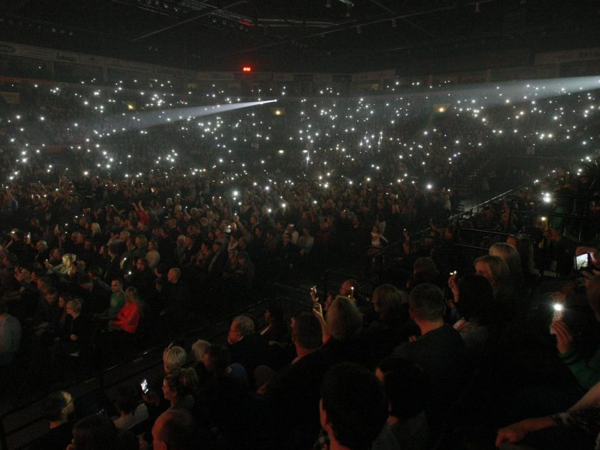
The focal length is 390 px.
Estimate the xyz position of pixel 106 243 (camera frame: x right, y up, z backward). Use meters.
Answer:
(-4.92, -0.47, -9.84)

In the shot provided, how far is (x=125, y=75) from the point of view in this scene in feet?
87.7

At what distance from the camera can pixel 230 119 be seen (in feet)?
111

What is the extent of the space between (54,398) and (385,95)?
29.6 meters

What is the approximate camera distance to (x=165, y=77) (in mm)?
28983

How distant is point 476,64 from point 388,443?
2747 centimetres

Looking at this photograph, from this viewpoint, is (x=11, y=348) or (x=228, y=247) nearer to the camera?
(x=11, y=348)

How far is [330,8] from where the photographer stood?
58.6ft

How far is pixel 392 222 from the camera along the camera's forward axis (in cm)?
1152

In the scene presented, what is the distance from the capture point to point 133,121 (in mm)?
28365

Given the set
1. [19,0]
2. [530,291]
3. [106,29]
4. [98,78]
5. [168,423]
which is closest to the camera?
[168,423]

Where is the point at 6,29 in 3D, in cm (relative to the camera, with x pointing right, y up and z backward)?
(-1617, 1074, -2123)

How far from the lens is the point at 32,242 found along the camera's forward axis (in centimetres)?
947

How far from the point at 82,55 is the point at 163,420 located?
28.1 metres

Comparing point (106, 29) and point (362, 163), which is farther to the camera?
point (362, 163)

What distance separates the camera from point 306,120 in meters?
34.4

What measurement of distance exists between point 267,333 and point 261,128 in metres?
31.1

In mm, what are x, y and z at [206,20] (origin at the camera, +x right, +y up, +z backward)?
(-4451, 9717, -18435)

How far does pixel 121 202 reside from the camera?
566 inches

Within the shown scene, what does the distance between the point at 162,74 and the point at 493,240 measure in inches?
1099

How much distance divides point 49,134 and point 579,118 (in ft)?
104

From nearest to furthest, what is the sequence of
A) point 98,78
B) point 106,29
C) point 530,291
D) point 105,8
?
point 530,291 < point 105,8 < point 106,29 < point 98,78

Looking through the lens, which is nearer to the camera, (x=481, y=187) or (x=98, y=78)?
(x=481, y=187)
